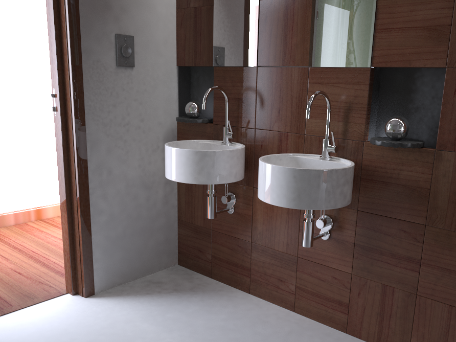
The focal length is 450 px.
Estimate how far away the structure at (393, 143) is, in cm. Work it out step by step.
Edges: (369, 140), (424, 144)
Physical span: about 23.1 cm
Span in the image = sqrt((424 - 369)^2 + (144 - 140)^2) = 55 px
Distance from the camera = focal length * physical span / span in the image = 450 * 23.1 / 55 = 189.0 cm
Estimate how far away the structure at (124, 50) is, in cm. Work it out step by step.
Edges: (124, 34), (125, 67)
Physical span: about 17.3 cm
Span in the image = sqrt((125 - 124)^2 + (67 - 34)^2) = 33 px
Distance from the camera = focal length * physical span / span in the image = 450 * 17.3 / 33 = 235.9 cm
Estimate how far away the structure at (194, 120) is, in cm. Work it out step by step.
Edges: (176, 119), (212, 121)
Physical span: about 21.8 cm
Span in the image = sqrt((212 - 176)^2 + (121 - 119)^2) = 36 px
Distance from the camera = focal length * physical span / span in the image = 450 * 21.8 / 36 = 272.5 cm
